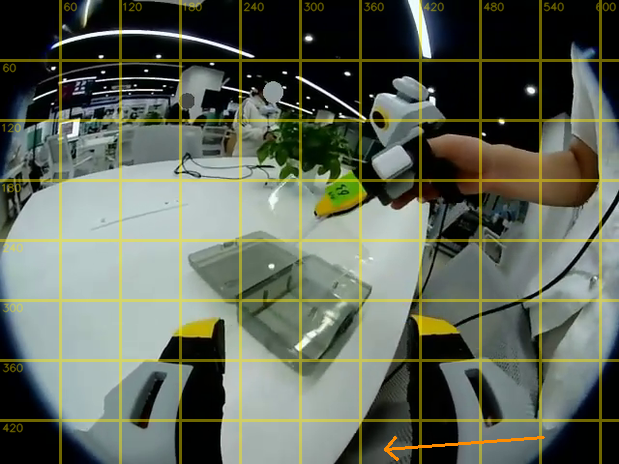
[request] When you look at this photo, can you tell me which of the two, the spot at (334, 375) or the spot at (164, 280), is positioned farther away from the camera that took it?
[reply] spot at (164, 280)
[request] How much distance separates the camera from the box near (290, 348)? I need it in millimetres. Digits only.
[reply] 172
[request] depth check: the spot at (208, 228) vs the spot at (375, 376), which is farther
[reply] spot at (208, 228)
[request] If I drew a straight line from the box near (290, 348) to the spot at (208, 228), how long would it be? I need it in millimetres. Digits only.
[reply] 327
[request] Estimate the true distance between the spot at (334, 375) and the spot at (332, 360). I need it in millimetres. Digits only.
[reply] 22
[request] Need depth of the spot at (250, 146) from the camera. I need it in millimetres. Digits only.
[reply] 1414
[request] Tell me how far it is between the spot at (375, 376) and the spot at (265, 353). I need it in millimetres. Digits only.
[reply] 137
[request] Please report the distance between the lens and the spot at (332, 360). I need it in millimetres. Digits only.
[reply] 210
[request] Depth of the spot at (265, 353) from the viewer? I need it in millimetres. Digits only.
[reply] 198
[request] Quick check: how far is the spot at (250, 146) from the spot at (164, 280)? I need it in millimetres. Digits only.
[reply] 1403
